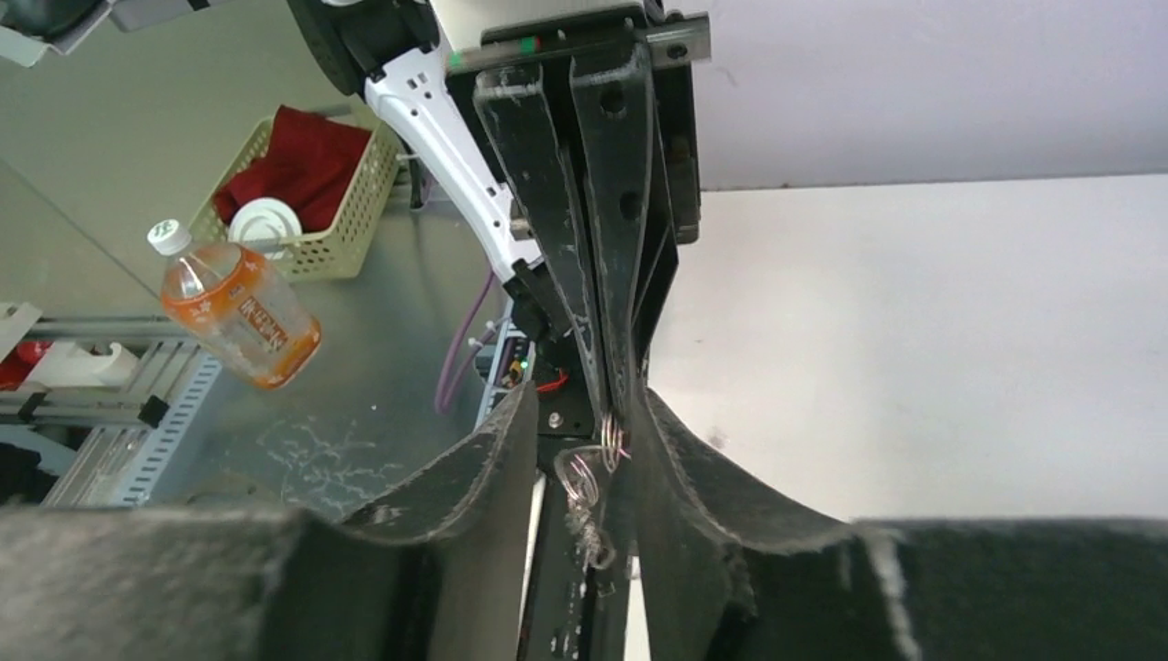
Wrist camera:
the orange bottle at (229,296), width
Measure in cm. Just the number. 9.8
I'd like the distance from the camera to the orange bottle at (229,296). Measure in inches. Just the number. 22.0
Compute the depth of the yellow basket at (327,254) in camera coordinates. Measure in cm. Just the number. 70.9
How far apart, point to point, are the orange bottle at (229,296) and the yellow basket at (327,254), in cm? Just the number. 16.5
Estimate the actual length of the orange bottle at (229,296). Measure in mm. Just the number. 192
